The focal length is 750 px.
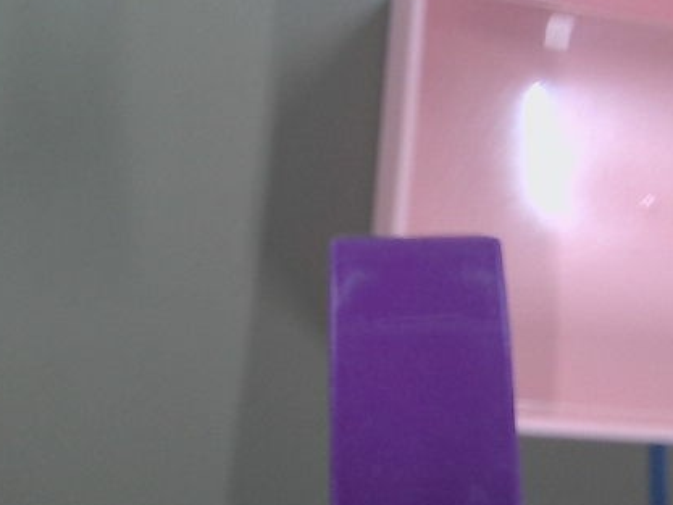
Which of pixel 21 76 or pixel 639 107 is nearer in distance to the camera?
pixel 21 76

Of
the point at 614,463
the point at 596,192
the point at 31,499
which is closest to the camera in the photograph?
the point at 31,499

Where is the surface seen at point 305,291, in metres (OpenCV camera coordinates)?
(-0.015, 0.020, 0.380)

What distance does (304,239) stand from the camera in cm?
38.5

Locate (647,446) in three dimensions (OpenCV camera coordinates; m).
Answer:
(0.163, 0.101, 0.385)

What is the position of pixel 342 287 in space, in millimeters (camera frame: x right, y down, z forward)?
(1, 6, 129)

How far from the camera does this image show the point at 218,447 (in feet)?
1.180

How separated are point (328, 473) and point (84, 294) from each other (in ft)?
0.479

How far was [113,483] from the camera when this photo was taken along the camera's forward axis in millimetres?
351

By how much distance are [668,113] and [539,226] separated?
106 millimetres

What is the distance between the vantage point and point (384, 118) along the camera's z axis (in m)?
0.375

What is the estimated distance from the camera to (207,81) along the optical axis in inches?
15.58

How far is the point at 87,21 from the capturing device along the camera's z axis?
0.394m

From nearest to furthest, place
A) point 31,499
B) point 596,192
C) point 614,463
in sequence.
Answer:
point 31,499, point 614,463, point 596,192

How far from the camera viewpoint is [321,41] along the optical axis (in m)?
0.408

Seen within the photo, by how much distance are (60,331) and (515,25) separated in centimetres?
29.1

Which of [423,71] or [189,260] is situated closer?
[189,260]

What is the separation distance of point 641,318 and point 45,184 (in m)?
0.314

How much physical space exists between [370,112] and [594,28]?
142 millimetres

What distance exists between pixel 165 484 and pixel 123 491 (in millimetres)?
19

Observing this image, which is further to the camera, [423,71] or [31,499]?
[423,71]

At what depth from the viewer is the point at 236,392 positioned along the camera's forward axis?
36.6 cm

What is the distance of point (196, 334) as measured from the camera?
369 mm
